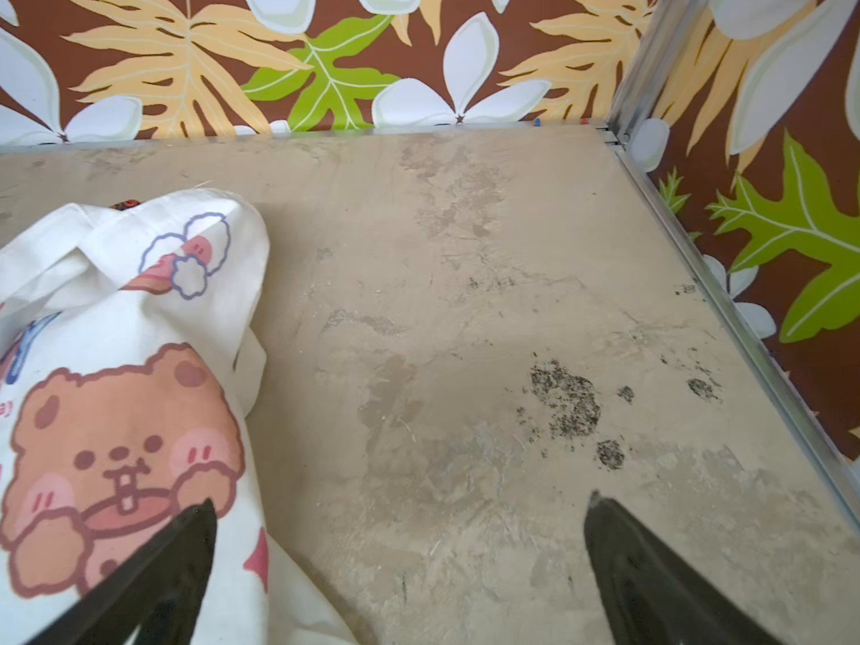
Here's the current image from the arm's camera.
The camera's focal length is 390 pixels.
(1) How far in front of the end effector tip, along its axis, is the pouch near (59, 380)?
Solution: About 8.6 centimeters.
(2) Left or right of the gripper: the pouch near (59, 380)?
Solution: Left.
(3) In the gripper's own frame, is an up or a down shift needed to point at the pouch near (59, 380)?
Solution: Down.
